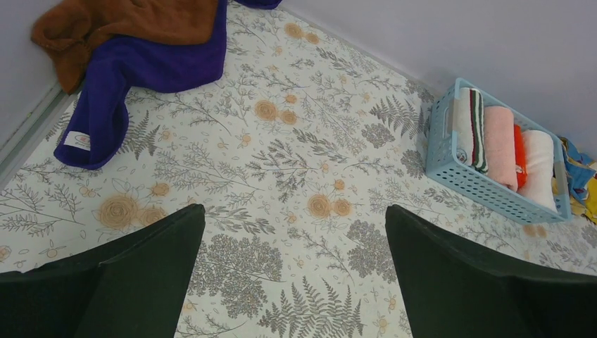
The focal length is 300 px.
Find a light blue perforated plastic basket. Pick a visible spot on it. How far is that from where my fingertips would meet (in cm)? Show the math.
Where the fingertips would meet: at (294, 212), depth ≈ 14.9 cm
Light blue perforated plastic basket: at (446, 170), depth ≈ 54.9 cm
Forward = object depth - fingertip depth = 54.9 - 14.9 = 40.0 cm
Right of the fingertips ≈ 27.0 cm
Down from the fingertips ≈ -2.2 cm
Straight-line distance = √(forward² + right² + down²) = √(40.0² + 27.0² + (-2.2)²) = 48.3 cm
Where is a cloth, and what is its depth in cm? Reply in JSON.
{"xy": [467, 123], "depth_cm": 56.3}
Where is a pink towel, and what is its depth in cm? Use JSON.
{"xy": [500, 153], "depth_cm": 57.1}
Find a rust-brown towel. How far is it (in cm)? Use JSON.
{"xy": [82, 22], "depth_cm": 39.5}
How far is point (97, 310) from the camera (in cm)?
7.2
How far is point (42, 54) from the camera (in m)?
0.387
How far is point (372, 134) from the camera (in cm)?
57.7
